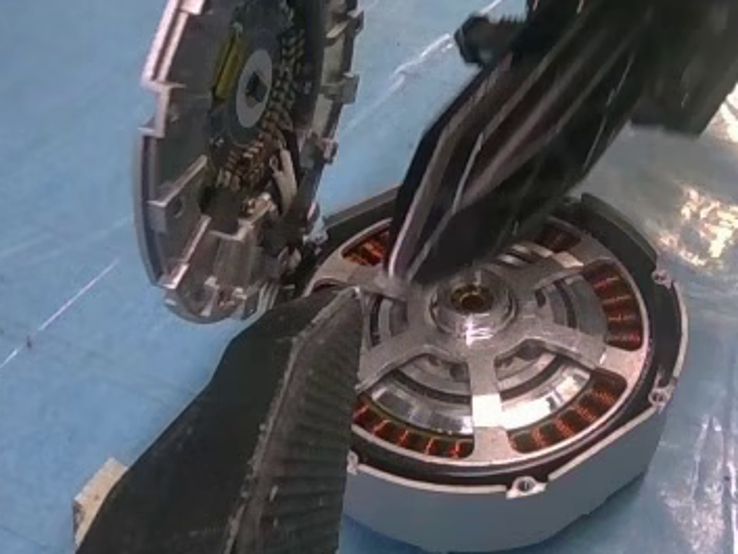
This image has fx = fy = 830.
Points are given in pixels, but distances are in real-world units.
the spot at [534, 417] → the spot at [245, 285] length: 6.4 centimetres.
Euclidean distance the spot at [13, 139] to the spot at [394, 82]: 13.6 centimetres.
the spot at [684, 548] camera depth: 17.5 centimetres.
